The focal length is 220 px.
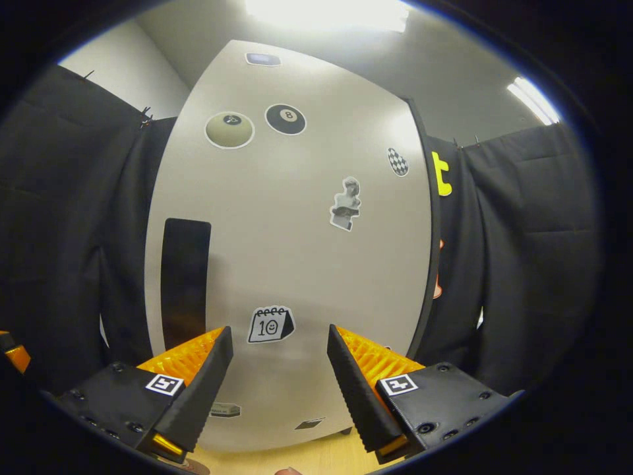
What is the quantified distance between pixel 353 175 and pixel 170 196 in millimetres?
180

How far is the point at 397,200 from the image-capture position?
0.250 meters

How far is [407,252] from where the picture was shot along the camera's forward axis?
10.04 inches

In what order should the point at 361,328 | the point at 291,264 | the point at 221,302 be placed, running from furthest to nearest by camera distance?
the point at 361,328 → the point at 291,264 → the point at 221,302

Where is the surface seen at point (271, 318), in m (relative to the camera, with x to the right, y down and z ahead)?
(-0.037, 0.080, 0.168)

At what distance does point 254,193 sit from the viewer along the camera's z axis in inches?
6.53

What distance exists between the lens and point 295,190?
0.184 metres

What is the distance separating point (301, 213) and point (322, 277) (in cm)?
7.0

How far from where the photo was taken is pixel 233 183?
157 mm

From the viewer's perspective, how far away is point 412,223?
26.3cm

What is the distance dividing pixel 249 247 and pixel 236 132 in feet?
0.390

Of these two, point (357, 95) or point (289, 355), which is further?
point (357, 95)

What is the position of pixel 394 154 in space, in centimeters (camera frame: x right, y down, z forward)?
(11.2, -12.8, 25.7)

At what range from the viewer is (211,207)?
0.485 feet

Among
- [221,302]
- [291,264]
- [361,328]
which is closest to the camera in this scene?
[221,302]

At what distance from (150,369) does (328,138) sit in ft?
0.876

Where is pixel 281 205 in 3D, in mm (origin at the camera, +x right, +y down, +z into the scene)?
(-29, -31, 177)

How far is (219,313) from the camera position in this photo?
145 millimetres

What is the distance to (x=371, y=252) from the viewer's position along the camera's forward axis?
22.4cm

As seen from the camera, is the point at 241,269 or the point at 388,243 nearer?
the point at 241,269

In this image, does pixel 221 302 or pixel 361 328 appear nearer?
pixel 221 302

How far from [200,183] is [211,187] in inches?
0.42

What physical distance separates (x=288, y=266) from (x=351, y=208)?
9.4cm
